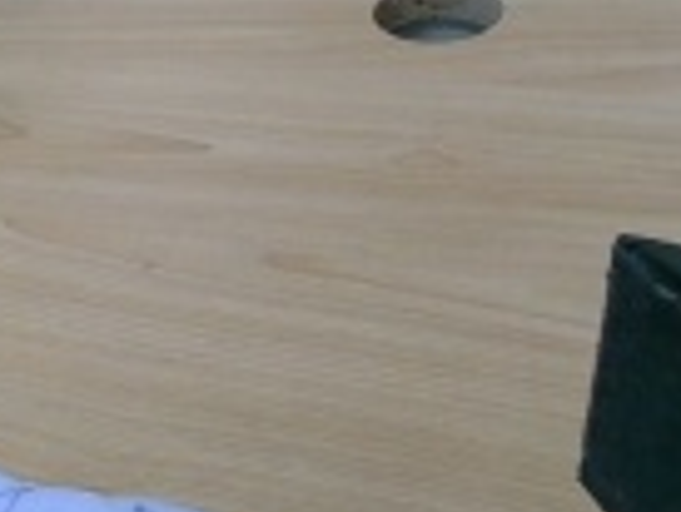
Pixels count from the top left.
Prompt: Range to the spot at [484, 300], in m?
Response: 0.311 m

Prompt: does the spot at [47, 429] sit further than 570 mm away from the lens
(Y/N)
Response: N

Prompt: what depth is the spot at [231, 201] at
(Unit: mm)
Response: 351 mm

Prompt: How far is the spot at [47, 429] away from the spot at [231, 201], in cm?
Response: 10.5 cm

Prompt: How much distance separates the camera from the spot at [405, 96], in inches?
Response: 15.4 in

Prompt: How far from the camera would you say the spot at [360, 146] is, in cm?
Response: 37.0 cm

